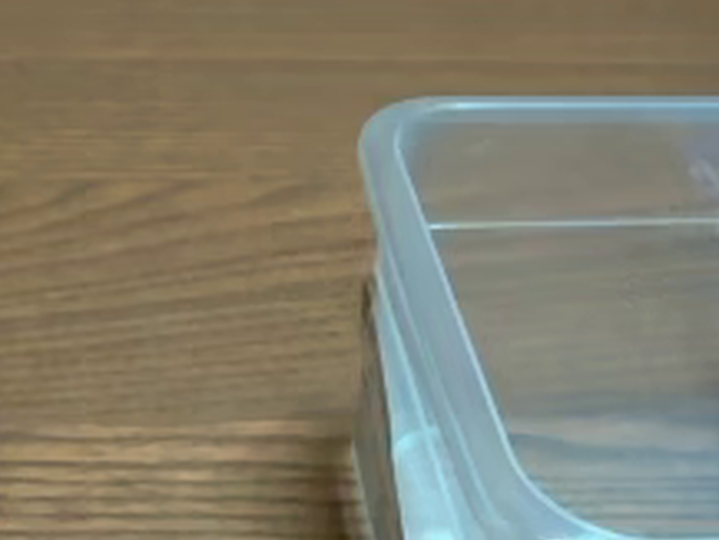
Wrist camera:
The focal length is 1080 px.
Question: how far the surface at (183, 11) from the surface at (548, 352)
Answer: Around 26.7 cm, point to point.

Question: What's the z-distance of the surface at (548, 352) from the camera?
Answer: 31.5 cm.

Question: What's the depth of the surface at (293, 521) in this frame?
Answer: That's 28.0 cm.

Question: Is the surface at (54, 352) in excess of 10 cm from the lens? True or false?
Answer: True

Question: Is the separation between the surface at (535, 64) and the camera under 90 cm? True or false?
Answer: True

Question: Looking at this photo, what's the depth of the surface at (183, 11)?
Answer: 49.8 cm.

